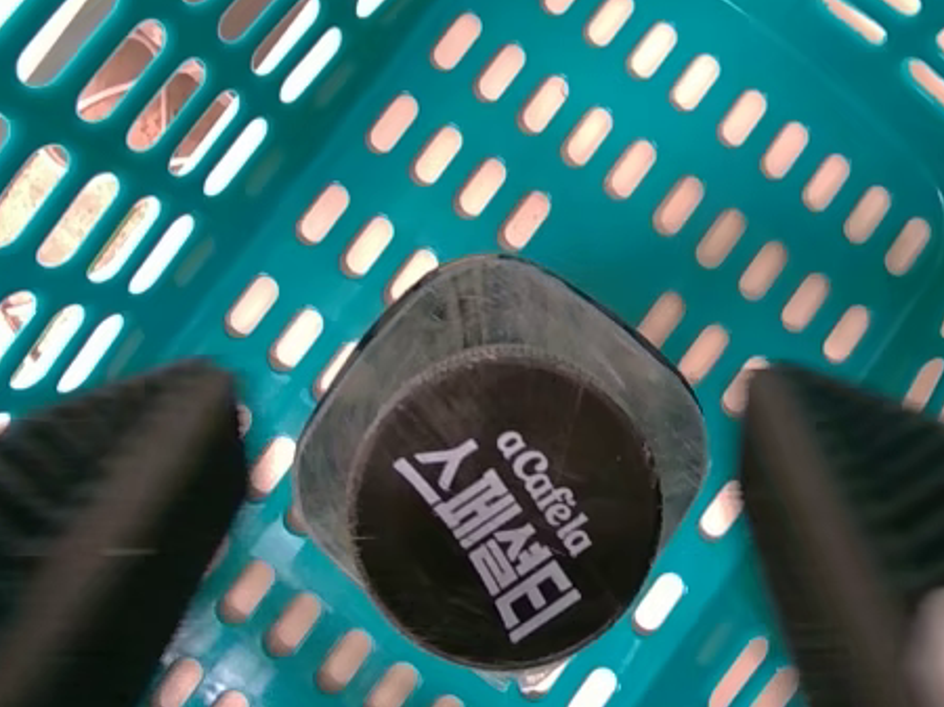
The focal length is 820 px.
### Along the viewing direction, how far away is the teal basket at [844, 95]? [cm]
28 centimeters

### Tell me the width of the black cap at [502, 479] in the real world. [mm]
39 millimeters

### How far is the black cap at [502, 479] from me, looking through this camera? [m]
0.10 meters

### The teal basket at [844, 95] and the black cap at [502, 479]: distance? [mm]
227 millimeters

